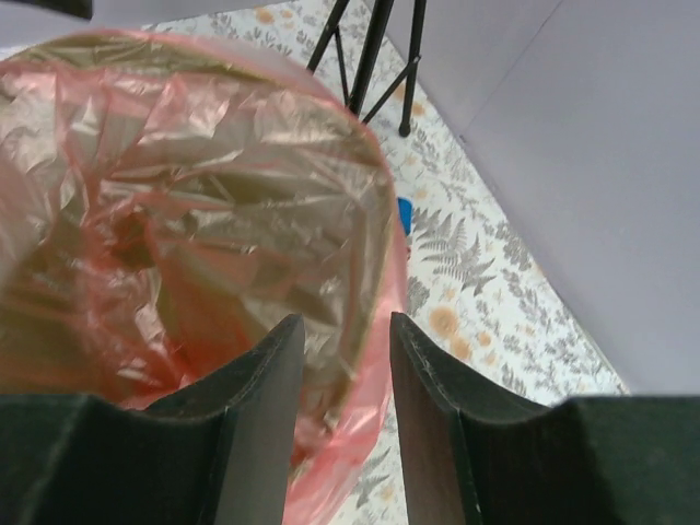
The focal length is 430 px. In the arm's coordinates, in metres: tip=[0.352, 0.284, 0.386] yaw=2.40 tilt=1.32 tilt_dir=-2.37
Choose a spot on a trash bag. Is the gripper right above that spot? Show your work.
Trash bag: pixel (195, 196)
Where the gripper would land: (320, 363)
Gap right in the picture ≈ -0.074 m
Gap up in the picture ≈ 0.097 m
Picture right, in the arm's axes = (cos(yaw), sin(yaw)) = (cos(2.40), sin(2.40)) = (-0.737, 0.675)
Picture up, in the arm's axes = (-sin(yaw), cos(yaw)) = (-0.675, -0.737)
Move = gap right × picture right + gap up × picture up = -0.074 × (-0.737, 0.675) + 0.097 × (-0.675, -0.737) = (-0.011, -0.121) m
Goal = tip + move = (0.352, 0.284) + (-0.011, -0.121) = (0.341, 0.163) m
Length of the move = √((-0.011)² + (-0.121)²) = 0.121 m
Lined up (within 0.02 m)? 0.121 ≥ 0.02, so no
